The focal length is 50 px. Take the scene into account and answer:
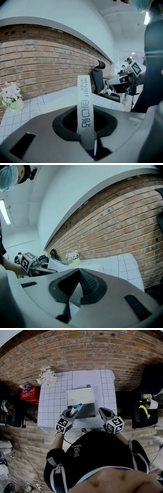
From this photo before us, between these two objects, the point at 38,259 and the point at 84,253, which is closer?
the point at 38,259

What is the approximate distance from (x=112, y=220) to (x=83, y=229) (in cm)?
35.4

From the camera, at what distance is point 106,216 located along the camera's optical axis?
40.6 centimetres

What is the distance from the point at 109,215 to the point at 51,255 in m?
1.74

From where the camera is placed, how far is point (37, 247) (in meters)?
2.10

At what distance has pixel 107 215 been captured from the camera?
1.308 feet

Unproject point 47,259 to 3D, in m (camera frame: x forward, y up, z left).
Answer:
(2.158, -0.690, 1.755)

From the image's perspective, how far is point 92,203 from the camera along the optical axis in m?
0.43

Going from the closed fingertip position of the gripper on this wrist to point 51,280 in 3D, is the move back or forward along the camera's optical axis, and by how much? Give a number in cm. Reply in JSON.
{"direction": "back", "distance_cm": 5.8}

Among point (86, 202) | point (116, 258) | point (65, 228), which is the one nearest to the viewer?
point (116, 258)

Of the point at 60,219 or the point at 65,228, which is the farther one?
the point at 65,228

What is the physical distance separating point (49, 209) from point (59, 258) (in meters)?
1.34

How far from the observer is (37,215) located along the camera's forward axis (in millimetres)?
1597

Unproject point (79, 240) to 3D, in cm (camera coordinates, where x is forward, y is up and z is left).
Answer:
(69.8, 8.2, 2.5)

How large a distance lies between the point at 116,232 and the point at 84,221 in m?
0.39

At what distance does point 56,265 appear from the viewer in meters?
0.20

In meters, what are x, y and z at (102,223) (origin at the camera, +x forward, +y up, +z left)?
(0.454, 0.239, -0.223)

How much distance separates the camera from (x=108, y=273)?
29.1 centimetres

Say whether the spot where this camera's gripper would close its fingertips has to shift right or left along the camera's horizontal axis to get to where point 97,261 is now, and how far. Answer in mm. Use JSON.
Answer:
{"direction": "right", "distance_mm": 200}

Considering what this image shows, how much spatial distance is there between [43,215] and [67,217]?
119.8cm

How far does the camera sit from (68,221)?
2.366 ft

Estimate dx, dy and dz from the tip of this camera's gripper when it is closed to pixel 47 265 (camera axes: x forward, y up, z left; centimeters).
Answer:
(11.7, -5.7, 17.7)

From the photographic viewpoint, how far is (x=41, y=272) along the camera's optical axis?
0.534 feet

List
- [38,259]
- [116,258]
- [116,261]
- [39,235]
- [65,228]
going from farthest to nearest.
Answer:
[39,235] > [65,228] > [116,258] > [116,261] > [38,259]

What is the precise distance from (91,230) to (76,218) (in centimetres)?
28.9

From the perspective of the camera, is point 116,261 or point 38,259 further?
point 116,261

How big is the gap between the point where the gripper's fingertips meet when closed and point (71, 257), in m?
0.54
